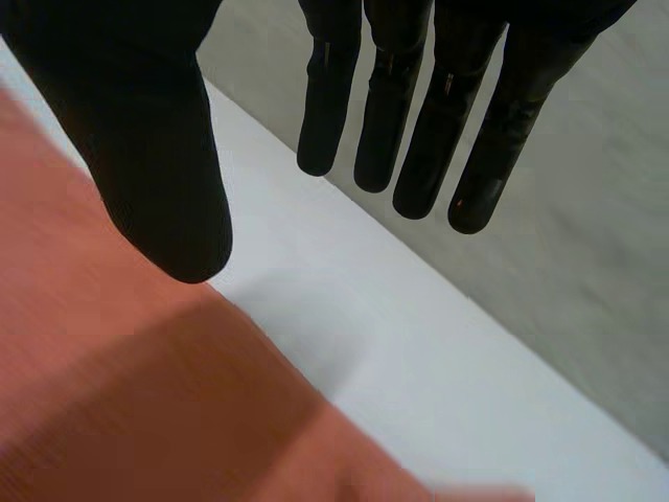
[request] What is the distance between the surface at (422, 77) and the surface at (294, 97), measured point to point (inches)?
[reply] ~7.7 in
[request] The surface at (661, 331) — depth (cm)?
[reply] ~50.1 cm
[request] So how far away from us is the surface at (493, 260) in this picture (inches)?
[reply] ~22.1 in
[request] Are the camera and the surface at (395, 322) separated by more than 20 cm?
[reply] yes
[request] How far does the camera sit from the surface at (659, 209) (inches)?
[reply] ~18.8 in
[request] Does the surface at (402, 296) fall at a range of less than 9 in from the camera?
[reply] no
